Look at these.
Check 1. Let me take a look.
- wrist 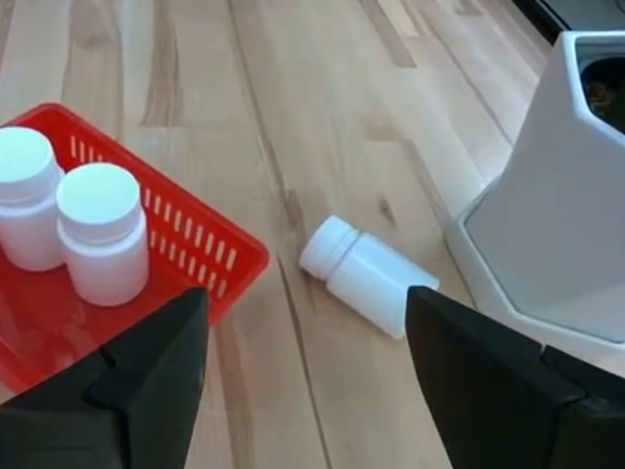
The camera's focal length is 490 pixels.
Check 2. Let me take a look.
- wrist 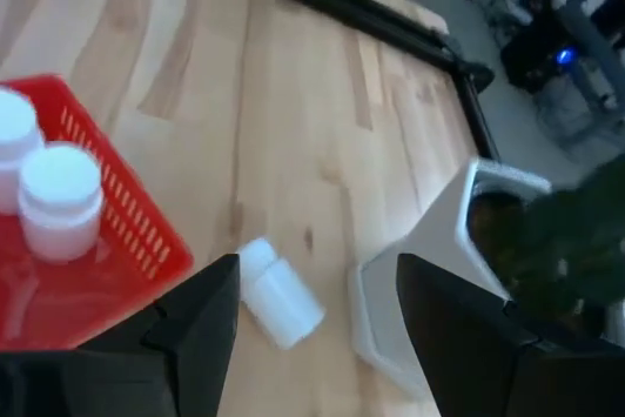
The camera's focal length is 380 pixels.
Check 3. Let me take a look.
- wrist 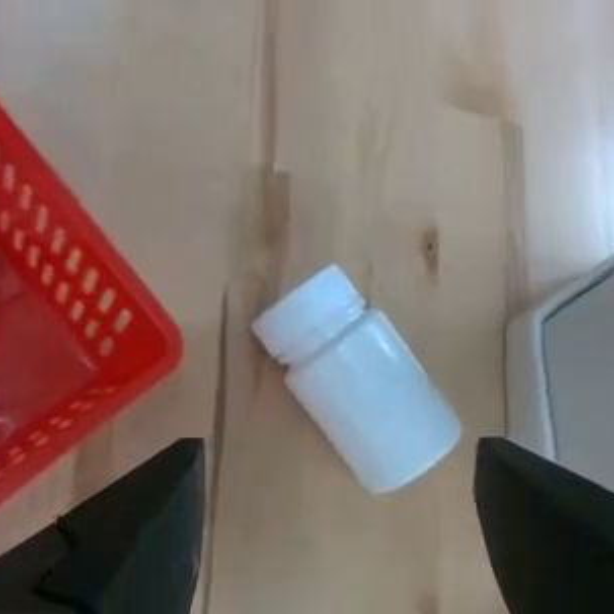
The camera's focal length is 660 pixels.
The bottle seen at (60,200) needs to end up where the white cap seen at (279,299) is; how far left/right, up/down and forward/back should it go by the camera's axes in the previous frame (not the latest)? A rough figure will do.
Right by 10 cm, down by 6 cm, forward by 7 cm
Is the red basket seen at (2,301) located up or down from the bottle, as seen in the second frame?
Down
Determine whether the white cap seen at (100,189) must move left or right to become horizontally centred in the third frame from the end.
Right
